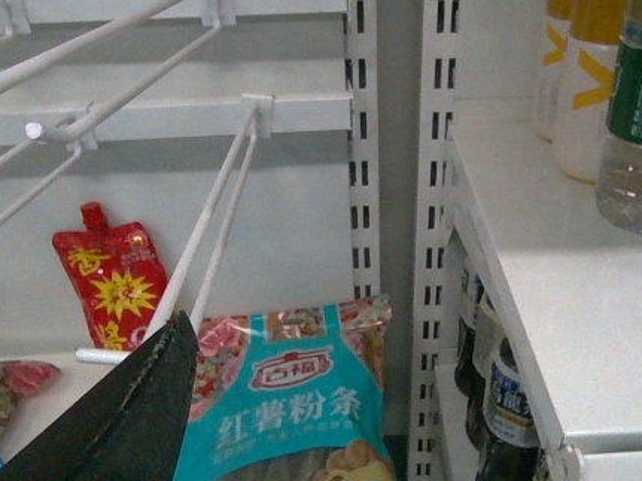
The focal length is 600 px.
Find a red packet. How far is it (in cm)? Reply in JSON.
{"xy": [113, 268], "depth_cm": 56.2}
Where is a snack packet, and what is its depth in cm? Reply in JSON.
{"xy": [286, 471], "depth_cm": 44.7}
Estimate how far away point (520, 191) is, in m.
0.427
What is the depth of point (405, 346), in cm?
69.2
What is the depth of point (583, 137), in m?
0.416
